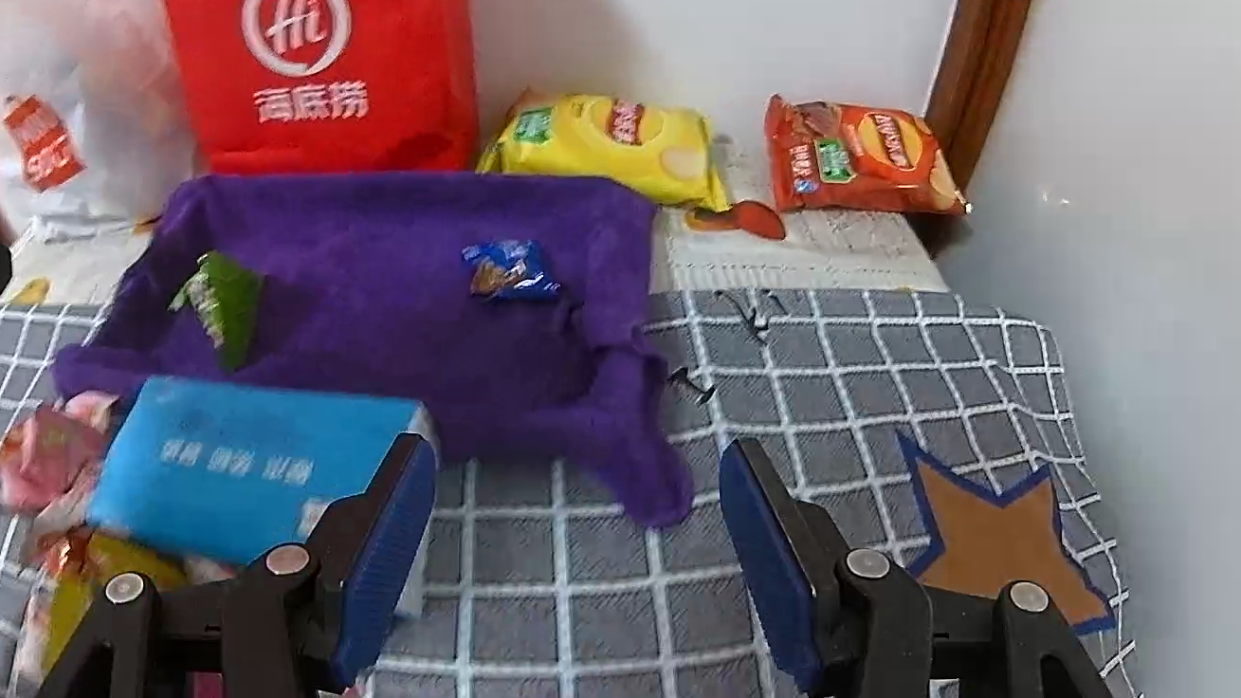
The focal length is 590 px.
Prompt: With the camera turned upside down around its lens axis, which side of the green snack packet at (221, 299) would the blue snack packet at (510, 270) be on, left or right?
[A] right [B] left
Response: B

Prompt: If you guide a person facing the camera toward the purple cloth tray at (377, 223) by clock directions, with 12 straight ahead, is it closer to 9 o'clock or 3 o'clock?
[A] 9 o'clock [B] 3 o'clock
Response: B

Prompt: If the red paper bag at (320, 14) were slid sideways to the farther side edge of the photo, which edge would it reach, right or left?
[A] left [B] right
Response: B

